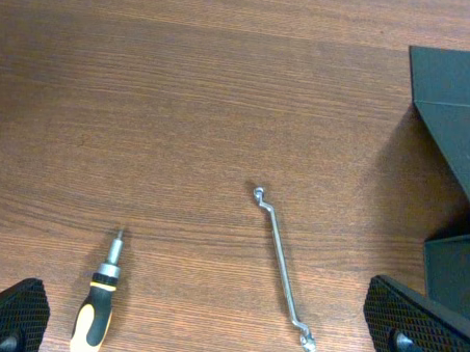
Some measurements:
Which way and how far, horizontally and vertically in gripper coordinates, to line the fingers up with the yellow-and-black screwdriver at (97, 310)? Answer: Left: 10.0 centimetres / down: 17.0 centimetres
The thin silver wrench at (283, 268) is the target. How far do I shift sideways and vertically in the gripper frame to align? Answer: Right: 7.4 centimetres / down: 15.8 centimetres
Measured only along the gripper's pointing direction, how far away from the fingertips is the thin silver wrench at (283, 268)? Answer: About 19.0 centimetres
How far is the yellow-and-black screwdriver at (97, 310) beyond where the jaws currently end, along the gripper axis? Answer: About 14.7 centimetres
